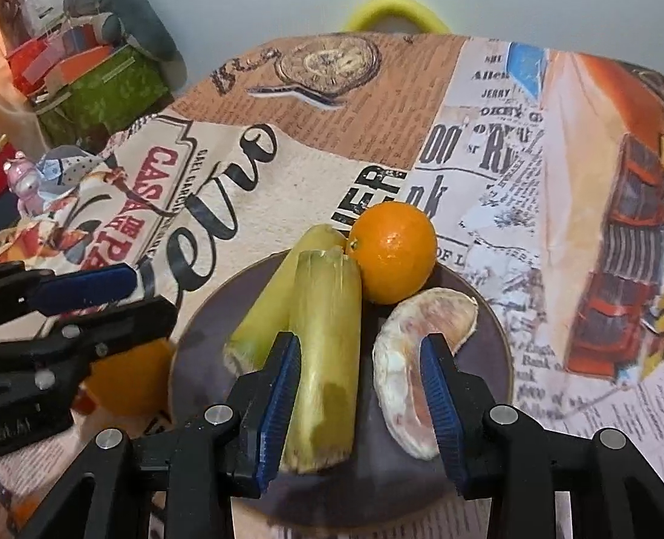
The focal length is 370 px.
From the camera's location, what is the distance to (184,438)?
0.07 m

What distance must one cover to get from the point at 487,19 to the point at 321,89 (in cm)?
86.7

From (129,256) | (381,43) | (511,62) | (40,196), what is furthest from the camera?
(40,196)

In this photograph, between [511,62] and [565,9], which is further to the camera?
[565,9]

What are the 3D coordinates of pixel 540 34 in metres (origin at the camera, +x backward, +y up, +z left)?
(-0.838, 0.713, -0.622)

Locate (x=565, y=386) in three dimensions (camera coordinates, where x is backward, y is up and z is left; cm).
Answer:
(-17.3, -6.8, -13.0)

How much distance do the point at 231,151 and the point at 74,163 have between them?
0.44 m

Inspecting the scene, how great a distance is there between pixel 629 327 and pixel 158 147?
1.552 ft

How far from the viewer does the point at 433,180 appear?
0.30 meters

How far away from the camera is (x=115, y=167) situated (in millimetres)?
352

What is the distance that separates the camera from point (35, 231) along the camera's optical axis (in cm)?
29.9

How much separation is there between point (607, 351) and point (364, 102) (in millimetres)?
335

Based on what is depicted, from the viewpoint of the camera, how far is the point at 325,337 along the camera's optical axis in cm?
17.3

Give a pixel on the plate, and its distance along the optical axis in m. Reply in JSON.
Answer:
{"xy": [211, 313], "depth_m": 0.234}

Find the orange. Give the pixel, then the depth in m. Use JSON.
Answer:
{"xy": [393, 253], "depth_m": 0.204}

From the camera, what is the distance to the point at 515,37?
2.895 ft

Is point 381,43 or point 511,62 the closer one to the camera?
point 511,62

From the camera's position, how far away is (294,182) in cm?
33.7

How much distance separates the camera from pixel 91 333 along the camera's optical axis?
4.46 inches
